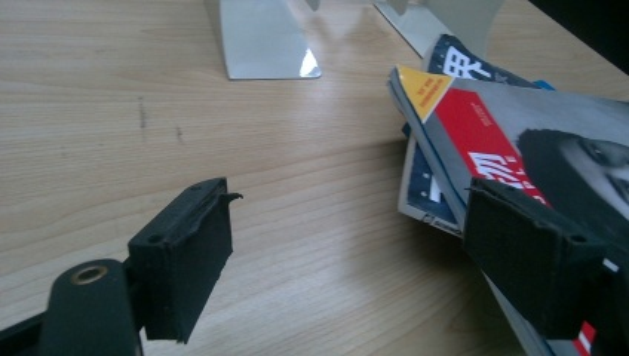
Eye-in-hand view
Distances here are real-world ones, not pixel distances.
Kindly provide the distance between the spot at pixel (453,335) and the spot at pixel (516,269). Answer in a sentence.
The spot at pixel (453,335) and the spot at pixel (516,269) sit about 13.0 centimeters from each other.
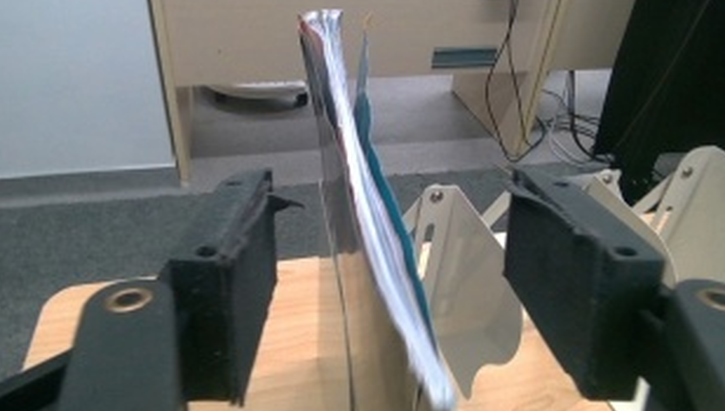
Kindly provide the distance between the spot at pixel (73,250) and the spot at pixel (31,179). Answer in a sentence.
The spot at pixel (73,250) and the spot at pixel (31,179) sit about 31.4 centimeters from each other.
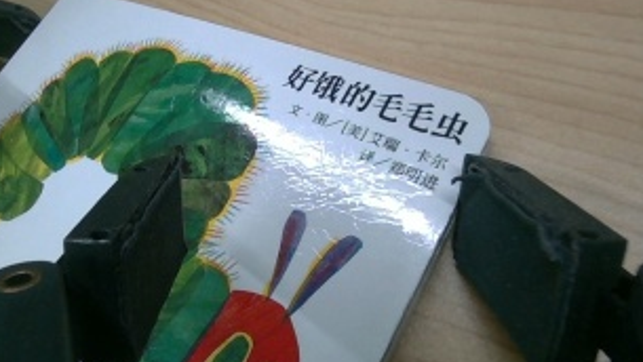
Kindly provide the distance between the spot at pixel (249,194) and the spot at pixel (612,3). Answer in a sentence.
The spot at pixel (249,194) and the spot at pixel (612,3) sit about 10.8 centimeters from each other.
